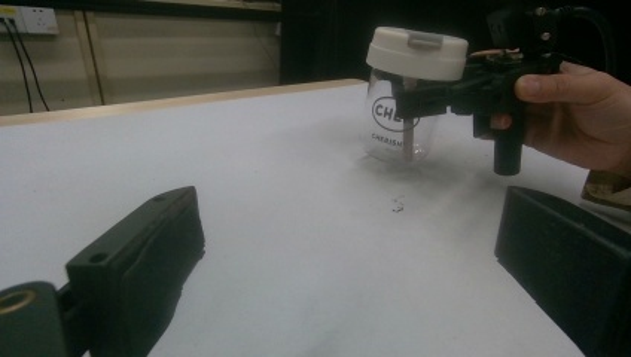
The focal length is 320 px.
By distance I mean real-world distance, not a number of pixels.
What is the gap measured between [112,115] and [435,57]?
0.353m

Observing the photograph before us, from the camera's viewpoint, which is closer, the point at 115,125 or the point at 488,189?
the point at 488,189

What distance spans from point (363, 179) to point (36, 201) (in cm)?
25.9

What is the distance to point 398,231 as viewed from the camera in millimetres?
246

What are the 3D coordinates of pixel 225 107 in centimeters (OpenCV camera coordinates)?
(-12.1, -9.6, 43.5)

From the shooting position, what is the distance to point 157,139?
0.335m

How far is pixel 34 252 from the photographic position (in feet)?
0.615

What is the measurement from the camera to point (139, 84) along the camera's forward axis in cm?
140.8

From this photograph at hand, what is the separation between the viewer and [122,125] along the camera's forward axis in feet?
1.157

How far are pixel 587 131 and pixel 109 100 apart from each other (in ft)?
5.142

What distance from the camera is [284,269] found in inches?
7.82

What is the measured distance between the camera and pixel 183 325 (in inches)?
6.24

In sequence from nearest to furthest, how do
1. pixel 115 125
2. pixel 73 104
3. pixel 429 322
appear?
pixel 429 322 → pixel 115 125 → pixel 73 104

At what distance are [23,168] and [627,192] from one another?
0.519 meters

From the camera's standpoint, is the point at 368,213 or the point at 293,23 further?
the point at 293,23

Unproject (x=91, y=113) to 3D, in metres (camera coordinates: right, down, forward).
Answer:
(-0.260, -0.075, 0.371)

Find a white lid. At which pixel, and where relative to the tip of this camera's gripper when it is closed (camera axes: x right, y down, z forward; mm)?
(417, 51), offset (71, -108, 140)

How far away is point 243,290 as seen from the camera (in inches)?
7.12
